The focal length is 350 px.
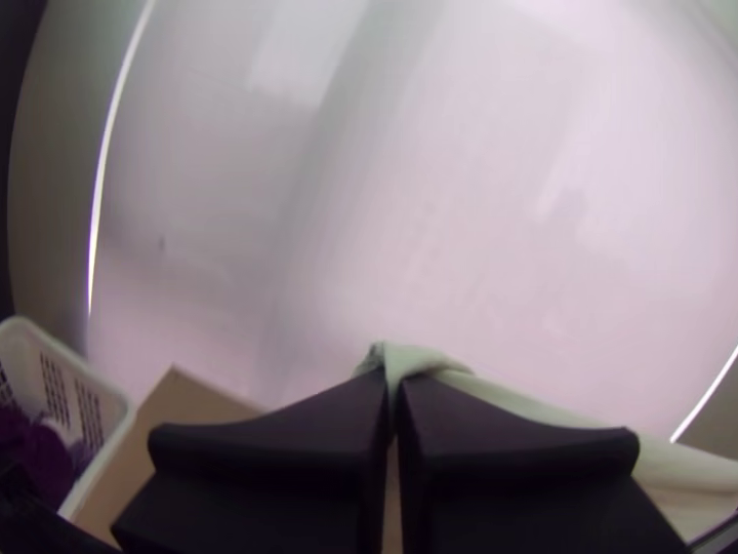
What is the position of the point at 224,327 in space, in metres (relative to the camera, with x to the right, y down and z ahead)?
(-0.319, 0.110, 0.730)

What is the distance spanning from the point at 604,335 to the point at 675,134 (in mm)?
498

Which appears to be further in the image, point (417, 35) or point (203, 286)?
point (203, 286)

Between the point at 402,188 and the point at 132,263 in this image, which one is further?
the point at 132,263

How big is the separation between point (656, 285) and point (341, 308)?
2.371 feet

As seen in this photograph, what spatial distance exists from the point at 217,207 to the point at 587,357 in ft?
2.847

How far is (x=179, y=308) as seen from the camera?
725 mm

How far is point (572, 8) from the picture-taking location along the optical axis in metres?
0.446

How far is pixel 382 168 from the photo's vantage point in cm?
59.7

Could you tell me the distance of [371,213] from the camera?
627mm

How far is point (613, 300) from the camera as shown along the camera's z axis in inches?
25.31

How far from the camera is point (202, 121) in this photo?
0.585 meters

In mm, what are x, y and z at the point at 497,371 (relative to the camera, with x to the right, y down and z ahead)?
(280, 208, 720)

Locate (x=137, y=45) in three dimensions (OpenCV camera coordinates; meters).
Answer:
(-0.521, -0.510, 0.529)

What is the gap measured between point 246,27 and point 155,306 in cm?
63.8

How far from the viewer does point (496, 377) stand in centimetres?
72.5

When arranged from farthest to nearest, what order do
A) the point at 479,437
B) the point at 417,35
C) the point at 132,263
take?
the point at 132,263
the point at 417,35
the point at 479,437

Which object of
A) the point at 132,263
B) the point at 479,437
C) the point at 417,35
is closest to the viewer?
the point at 479,437

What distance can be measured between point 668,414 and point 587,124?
3.023 ft

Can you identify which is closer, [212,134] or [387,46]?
[387,46]

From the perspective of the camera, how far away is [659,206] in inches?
22.16

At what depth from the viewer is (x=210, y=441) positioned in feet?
0.131

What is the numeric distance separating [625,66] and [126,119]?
1.055m
